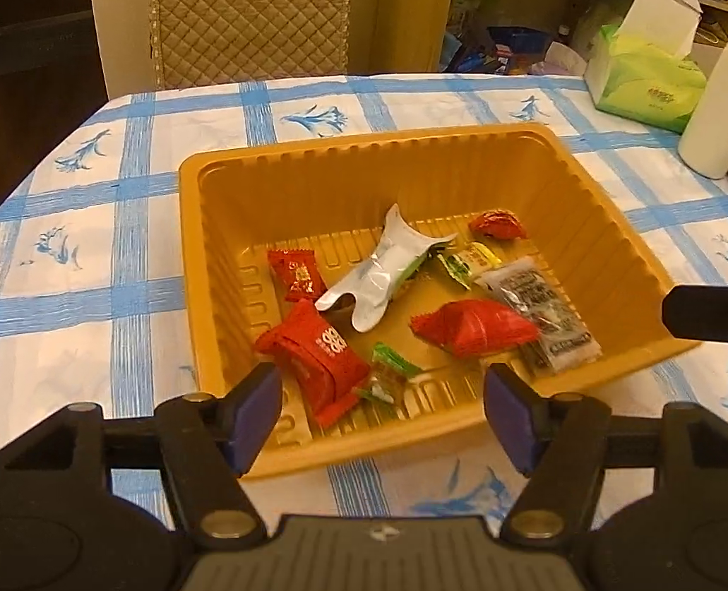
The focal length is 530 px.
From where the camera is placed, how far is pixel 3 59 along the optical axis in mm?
1990

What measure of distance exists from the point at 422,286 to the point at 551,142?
0.487 feet

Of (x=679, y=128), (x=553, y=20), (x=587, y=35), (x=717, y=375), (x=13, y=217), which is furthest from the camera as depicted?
(x=553, y=20)

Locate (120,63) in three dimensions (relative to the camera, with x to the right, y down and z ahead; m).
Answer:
(-0.649, -0.592, 1.181)

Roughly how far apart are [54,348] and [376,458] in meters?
0.21

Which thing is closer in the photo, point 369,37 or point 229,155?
point 229,155

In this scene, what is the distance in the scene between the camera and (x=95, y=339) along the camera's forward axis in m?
0.30

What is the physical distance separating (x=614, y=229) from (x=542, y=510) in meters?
0.30

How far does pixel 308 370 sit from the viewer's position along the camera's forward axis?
0.28 m

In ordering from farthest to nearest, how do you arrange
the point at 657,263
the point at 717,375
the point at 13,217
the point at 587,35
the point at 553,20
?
the point at 553,20 > the point at 587,35 > the point at 13,217 > the point at 717,375 > the point at 657,263

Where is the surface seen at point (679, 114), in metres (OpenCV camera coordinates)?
(0.371, -0.205, 0.512)

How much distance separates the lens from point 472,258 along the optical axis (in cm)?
35.6

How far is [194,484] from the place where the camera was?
72 mm

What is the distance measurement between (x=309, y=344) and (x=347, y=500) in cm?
8.6

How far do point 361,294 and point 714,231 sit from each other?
366 millimetres

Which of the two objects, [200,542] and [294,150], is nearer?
[200,542]

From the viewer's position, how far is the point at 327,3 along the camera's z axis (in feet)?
3.26

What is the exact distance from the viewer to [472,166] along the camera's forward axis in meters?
0.38

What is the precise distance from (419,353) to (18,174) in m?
1.78

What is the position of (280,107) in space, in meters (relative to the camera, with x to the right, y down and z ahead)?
(-0.081, -0.178, 0.477)

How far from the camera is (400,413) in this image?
292mm

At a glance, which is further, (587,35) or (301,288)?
(587,35)

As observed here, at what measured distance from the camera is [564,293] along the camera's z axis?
0.36m
